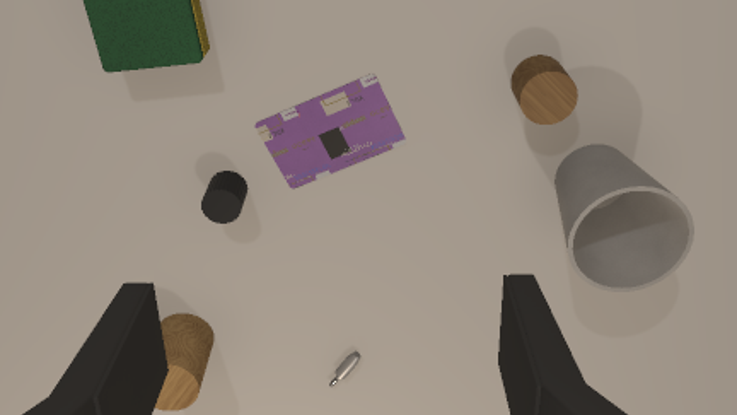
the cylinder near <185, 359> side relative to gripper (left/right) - Left
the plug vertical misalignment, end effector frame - 28.3 centimetres down
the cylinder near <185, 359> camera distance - 47.1 centimetres
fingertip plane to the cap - 27.5 centimetres
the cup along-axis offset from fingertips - 27.7 centimetres
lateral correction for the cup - Right
